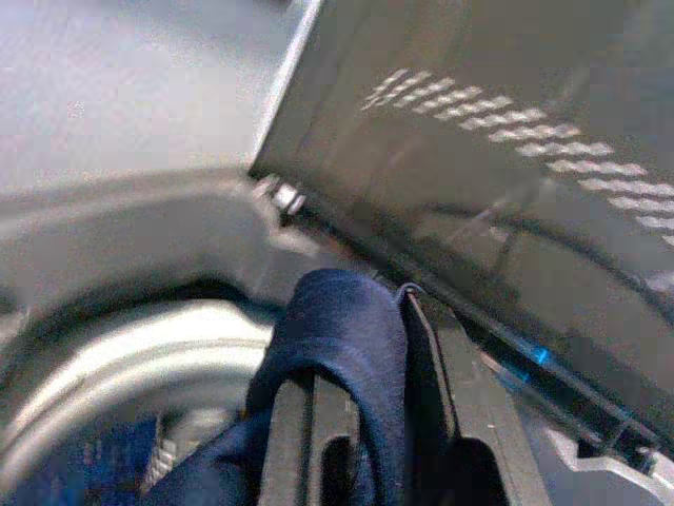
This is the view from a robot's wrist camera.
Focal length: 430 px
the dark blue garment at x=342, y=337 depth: 74 mm
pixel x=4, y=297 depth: 237 mm
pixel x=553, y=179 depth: 279 mm
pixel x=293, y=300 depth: 93 mm
